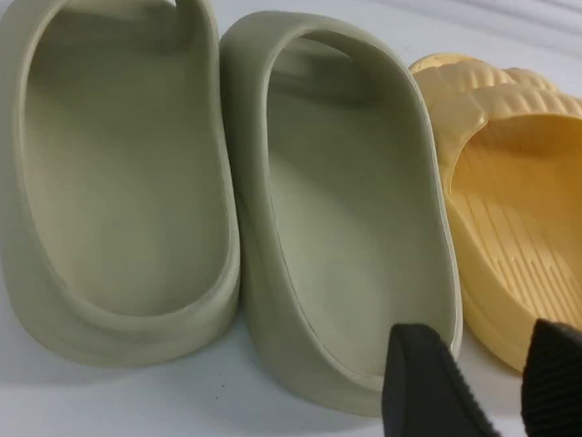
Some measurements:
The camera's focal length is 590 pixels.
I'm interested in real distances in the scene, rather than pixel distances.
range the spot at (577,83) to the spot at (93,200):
441 millimetres.
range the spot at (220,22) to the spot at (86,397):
281 millimetres.
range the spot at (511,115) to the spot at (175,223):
170 millimetres.
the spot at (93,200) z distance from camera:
243 millimetres.
